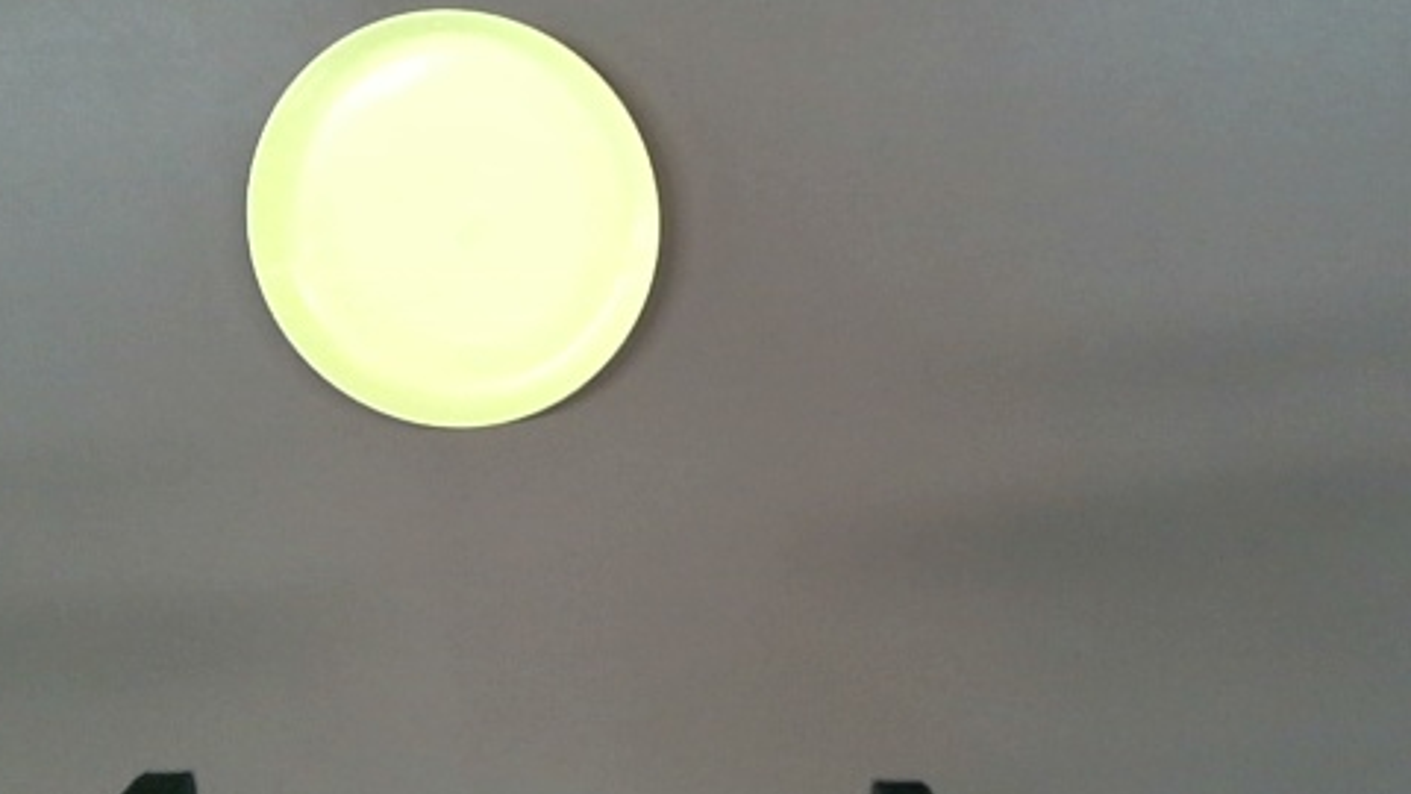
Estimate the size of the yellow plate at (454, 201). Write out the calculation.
Physical size ≈ 18.6 cm
Opposite edges: (452, 10), (452, 424)
Size in the image = 424 - 10 = 414 px
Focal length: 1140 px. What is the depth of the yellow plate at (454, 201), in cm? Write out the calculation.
Depth = focal length × physical size / size in the image = 1140 × 18.6 / 414 = 51.2 cm
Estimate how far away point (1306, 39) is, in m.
0.493
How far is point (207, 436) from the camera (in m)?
0.555
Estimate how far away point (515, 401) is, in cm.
53.4
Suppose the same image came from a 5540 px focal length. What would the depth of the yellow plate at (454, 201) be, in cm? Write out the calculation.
Depth = focal length × physical size / size in the image = 5540 × 18.6 / 414 = 248.9 cm
